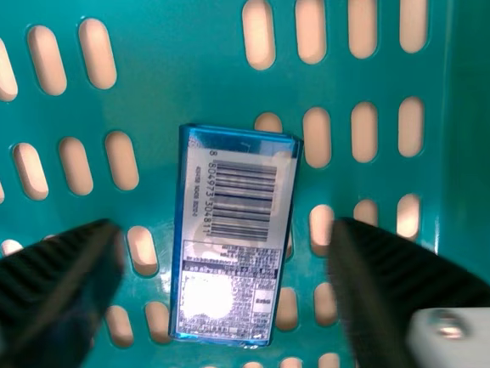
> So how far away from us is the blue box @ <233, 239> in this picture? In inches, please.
4.5 in
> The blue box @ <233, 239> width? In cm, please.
3.9 cm
